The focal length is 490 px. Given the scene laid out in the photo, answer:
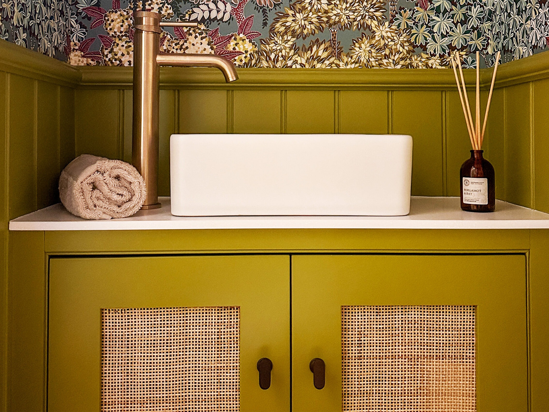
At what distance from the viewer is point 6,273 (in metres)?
0.89

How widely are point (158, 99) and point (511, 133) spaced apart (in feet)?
2.67

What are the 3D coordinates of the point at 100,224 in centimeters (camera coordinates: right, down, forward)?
(-31, 3, 88)

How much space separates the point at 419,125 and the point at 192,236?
69 centimetres

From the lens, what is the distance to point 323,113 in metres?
1.27

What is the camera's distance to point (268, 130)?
1.27 metres

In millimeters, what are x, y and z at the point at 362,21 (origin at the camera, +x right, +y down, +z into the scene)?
(228, -474, 1266)

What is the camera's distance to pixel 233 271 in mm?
912

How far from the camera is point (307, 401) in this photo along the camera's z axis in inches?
36.0

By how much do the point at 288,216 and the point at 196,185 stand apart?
0.19m

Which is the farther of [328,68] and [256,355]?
[328,68]

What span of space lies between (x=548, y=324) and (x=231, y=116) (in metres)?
0.85

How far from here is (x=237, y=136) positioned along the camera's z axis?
934 millimetres

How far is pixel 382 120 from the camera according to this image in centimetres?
127

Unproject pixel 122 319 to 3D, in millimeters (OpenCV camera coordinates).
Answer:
(-280, 209, 909)

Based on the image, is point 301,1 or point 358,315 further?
point 301,1

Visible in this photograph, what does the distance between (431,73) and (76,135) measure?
912 millimetres

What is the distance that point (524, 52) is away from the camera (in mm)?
1105

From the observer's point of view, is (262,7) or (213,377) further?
(262,7)

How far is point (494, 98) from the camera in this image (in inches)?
49.0

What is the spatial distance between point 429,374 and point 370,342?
13 cm
